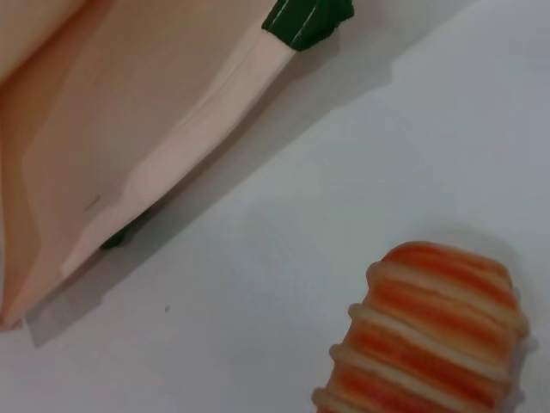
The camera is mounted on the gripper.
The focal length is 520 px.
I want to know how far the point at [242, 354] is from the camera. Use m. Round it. 0.28 metres
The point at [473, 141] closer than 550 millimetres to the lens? Yes
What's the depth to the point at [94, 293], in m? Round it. 0.32 metres
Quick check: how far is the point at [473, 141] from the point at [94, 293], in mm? 234 millimetres
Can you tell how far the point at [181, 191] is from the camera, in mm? 306 millimetres
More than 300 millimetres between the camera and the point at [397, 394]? No
